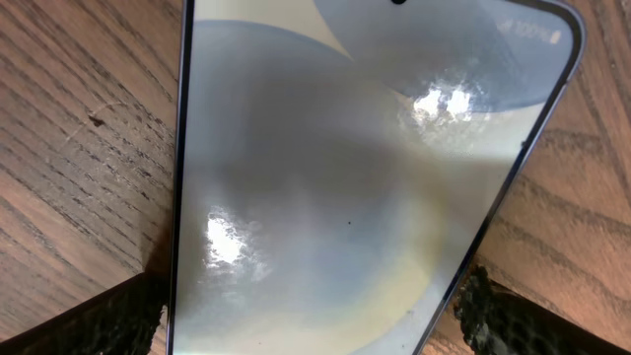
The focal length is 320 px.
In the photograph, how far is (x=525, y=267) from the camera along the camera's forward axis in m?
0.095

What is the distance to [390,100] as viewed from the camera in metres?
0.075

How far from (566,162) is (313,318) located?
0.085m

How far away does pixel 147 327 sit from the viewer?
89mm

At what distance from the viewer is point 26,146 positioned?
0.078 meters

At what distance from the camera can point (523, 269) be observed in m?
0.095

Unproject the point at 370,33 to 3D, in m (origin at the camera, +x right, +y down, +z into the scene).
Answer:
(0.012, -0.031, 0.069)

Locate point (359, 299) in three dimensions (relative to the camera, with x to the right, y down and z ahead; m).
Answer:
(0.014, 0.038, 0.100)

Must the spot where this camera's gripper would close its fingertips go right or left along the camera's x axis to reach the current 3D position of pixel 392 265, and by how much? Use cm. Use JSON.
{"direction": "right", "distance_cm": 2.4}

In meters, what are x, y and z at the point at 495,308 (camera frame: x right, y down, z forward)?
(0.046, 0.033, 0.082)

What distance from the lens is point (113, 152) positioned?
79mm

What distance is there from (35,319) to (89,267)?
0.032m

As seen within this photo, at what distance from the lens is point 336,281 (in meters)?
0.097

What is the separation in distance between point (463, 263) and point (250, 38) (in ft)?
0.277

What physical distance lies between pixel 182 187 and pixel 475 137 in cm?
7.5

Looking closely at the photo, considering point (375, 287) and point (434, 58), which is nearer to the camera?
point (434, 58)

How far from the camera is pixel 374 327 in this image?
105 mm

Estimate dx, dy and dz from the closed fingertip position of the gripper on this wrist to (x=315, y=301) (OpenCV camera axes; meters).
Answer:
(0.001, 0.005, 0.005)

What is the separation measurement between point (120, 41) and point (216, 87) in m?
0.022

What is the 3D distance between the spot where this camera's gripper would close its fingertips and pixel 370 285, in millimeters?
18

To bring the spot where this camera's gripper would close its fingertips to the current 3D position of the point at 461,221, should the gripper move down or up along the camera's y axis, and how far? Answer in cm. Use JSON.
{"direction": "up", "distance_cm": 2.2}

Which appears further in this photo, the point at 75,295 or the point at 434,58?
the point at 75,295

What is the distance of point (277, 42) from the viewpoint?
70 millimetres

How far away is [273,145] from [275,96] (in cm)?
1.2
